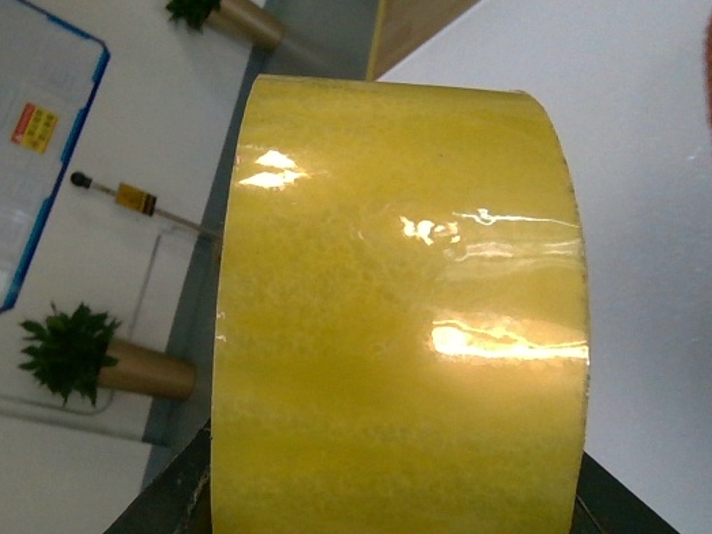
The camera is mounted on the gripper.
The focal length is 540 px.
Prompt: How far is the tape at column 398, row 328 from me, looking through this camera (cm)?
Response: about 6.9 cm

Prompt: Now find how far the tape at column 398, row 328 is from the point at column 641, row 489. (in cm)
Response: about 33.3 cm

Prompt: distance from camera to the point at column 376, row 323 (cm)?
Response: about 6.9 cm

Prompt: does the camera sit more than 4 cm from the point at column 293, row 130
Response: yes

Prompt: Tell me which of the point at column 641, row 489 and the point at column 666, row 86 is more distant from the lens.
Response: the point at column 666, row 86

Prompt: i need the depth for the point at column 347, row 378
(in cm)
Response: about 6.7 cm

